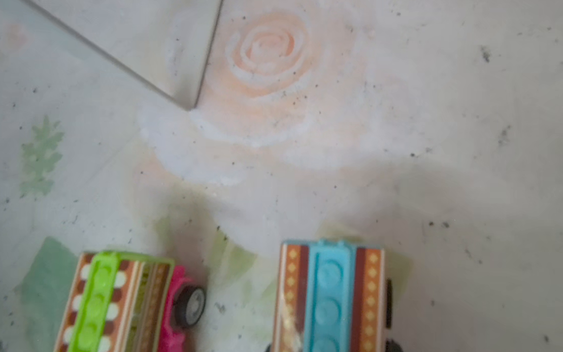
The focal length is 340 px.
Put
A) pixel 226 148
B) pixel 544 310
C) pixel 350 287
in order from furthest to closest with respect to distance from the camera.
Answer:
1. pixel 226 148
2. pixel 544 310
3. pixel 350 287

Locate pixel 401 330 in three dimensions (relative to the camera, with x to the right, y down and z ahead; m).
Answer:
(0.041, 0.048, 0.111)

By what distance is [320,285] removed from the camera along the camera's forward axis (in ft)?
0.257

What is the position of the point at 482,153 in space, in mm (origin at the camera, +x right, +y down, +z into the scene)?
(72, -7, 112)

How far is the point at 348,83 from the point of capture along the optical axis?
13.2 centimetres

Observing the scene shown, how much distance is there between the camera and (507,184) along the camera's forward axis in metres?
0.107

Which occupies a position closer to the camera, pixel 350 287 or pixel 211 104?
pixel 350 287

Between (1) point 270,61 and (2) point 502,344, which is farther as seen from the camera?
(1) point 270,61

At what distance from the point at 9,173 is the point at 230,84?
0.357 feet

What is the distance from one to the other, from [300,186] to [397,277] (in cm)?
4.7

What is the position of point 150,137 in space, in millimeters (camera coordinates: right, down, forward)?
(-54, -16, 156)

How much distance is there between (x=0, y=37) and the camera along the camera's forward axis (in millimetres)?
196

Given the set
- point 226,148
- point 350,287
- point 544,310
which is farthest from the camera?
point 226,148

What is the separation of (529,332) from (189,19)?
17.6 centimetres

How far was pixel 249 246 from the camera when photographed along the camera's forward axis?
0.133 m

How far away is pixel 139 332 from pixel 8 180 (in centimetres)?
11.2

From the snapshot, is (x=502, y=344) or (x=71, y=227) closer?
(x=502, y=344)

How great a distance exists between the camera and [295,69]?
0.462 feet

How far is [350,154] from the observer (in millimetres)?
127

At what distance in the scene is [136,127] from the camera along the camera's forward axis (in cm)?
15.9

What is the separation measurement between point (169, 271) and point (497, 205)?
111 mm

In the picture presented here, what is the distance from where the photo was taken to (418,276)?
0.367ft

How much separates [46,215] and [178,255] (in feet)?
0.217
